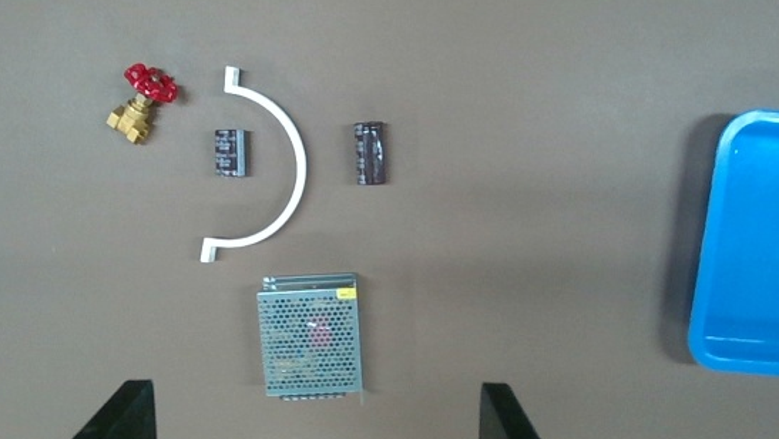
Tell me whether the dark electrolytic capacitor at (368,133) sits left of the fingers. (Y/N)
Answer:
N
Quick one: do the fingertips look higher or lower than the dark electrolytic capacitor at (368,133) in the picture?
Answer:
lower
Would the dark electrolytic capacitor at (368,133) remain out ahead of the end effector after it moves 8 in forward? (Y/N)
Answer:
Y
